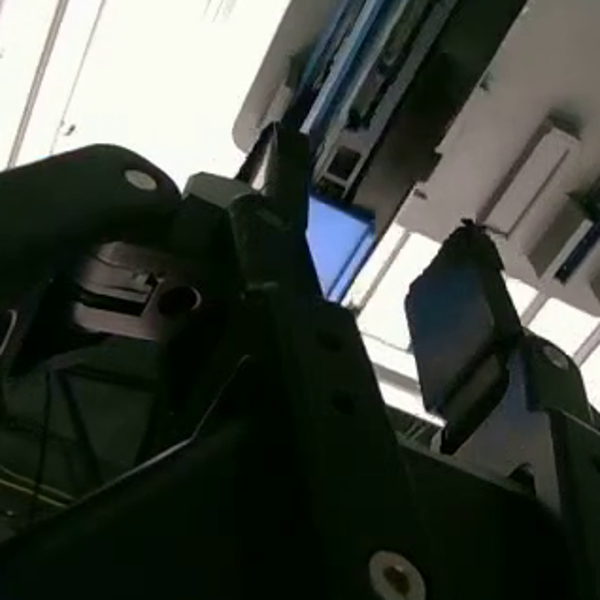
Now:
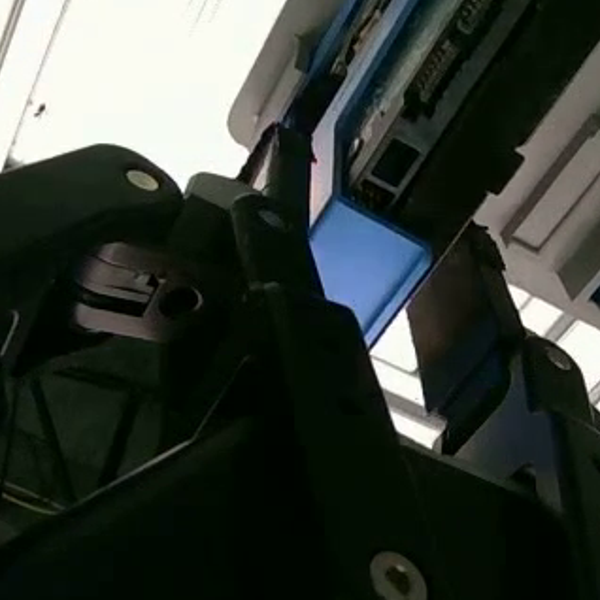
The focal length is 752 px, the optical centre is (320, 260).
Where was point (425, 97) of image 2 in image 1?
[362, 113]
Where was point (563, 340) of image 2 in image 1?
[538, 316]
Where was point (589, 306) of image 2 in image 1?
[554, 283]
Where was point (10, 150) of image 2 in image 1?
hidden
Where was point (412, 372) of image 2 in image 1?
[404, 350]
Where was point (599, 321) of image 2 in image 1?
[568, 298]
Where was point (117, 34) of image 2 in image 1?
[135, 62]
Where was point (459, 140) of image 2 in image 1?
[391, 145]
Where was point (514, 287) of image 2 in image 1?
hidden
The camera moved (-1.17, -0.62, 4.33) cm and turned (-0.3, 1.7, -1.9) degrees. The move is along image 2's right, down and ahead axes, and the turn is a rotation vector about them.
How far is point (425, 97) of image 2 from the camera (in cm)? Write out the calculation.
Same point in image 1: (362, 113)
Lens distortion: small
With the camera's turn undone = (362, 113) rotated by (0.3, -1.7, 1.9) degrees = (345, 110)
Shift in x = 345 - 425 = -80 px
Pixels from centre = 345 - 320 = 25 px
Depth = (focal length × move right - pixels from centre × move ahead) / shift = (752 × (-1.17) - 25 × 4.33) / (-80) = (-879.84 - 108.25) / (-80) = -988.09 / (-80) = 12.4 cm
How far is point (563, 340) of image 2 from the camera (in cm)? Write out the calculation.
Same point in image 1: (538, 316)
Lens distortion: small
With the camera's turn undone = (538, 316) rotated by (0.3, -1.7, 1.9) degrees = (512, 318)
Shift in x = 512 - 563 = -51 px
Pixels from centre = 512 - 320 = 192 px
Depth = (focal length × move right - pixels from centre × move ahead) / shift = (752 × (-1.17) - 192 × 4.33) / (-51) = (-879.84 - 831.36) / (-51) = -1711.2 / (-51) = 33.6 cm
